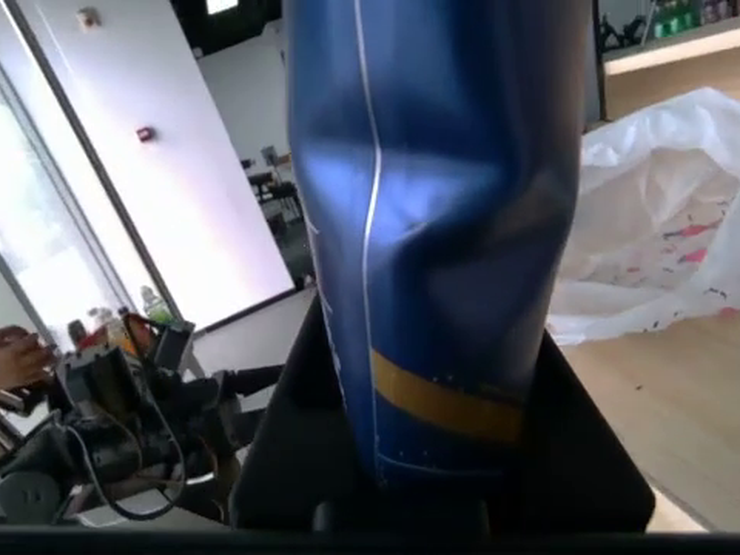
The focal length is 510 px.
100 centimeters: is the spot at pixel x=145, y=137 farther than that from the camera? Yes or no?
Yes.
